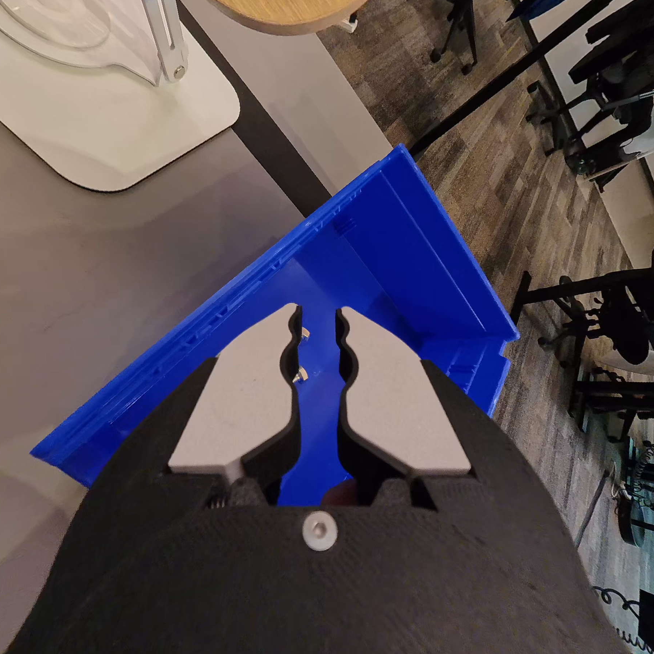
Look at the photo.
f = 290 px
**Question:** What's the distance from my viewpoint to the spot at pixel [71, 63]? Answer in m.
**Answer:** 0.194 m.

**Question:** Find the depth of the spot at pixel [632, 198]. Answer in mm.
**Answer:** 4140 mm.

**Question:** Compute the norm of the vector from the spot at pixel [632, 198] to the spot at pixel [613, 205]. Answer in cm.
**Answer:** 67.7 cm.

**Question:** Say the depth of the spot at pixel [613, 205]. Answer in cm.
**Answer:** 382.3 cm.

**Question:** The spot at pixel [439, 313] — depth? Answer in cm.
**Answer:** 32.0 cm.

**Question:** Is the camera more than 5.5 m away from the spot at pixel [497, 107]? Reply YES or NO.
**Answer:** NO.

